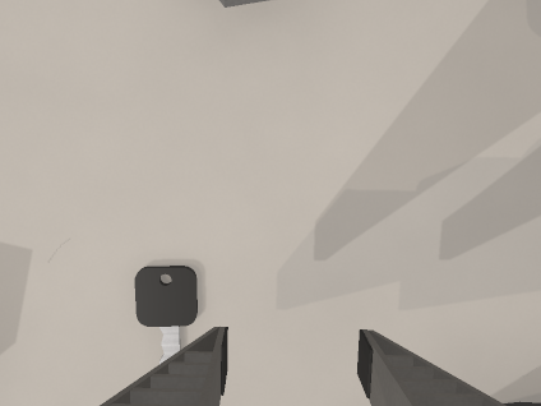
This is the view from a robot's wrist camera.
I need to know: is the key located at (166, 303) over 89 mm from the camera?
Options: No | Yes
Yes
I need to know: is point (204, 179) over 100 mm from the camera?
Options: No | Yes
Yes
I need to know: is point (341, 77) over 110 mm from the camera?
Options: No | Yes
Yes
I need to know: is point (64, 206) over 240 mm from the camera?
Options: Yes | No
No
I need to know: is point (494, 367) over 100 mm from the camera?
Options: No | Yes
Yes
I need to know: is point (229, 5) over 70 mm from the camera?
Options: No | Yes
Yes
